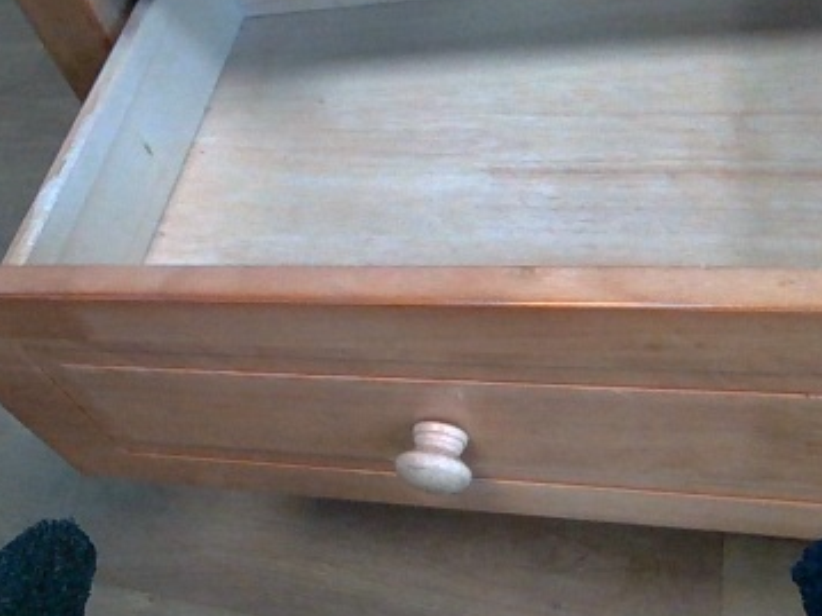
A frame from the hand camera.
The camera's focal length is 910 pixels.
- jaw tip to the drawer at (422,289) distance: 16 cm.
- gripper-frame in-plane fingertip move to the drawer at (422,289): Right: 1 cm / down: 5 cm.
